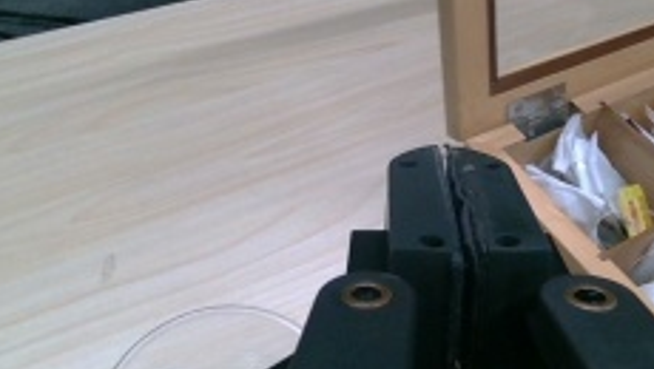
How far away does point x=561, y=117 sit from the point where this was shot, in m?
0.297 meters.

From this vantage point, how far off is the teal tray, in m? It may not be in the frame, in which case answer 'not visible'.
not visible

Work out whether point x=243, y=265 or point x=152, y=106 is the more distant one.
Point x=152, y=106.

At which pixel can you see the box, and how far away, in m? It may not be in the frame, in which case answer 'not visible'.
x=584, y=97, 0.302 meters

